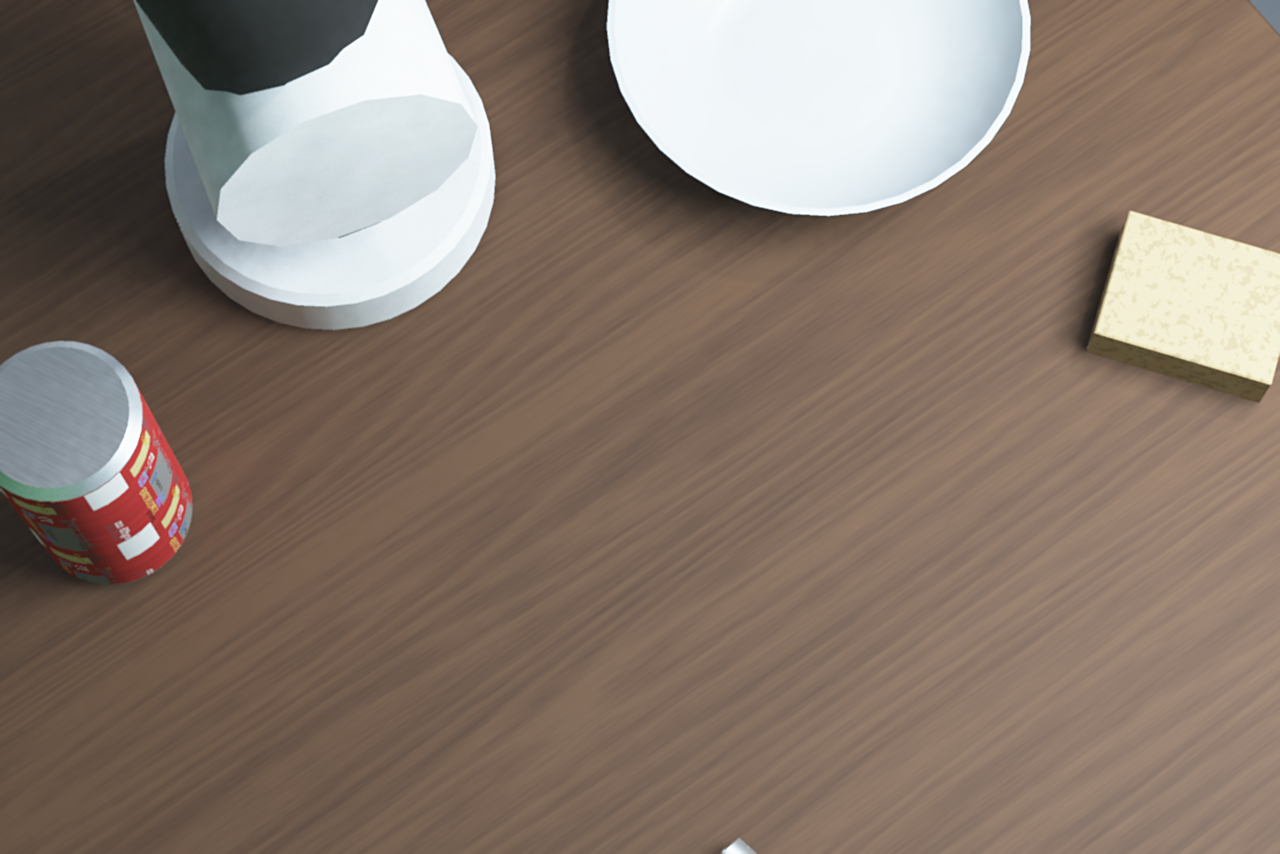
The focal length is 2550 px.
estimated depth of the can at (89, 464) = 97 centimeters
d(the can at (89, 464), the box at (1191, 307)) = 47 centimeters
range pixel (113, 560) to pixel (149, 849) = 12 centimeters
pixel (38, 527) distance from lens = 102 centimeters
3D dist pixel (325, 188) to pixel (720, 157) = 20 centimeters
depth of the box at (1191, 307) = 110 centimeters
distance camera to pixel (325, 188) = 101 centimeters
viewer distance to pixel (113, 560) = 105 centimeters
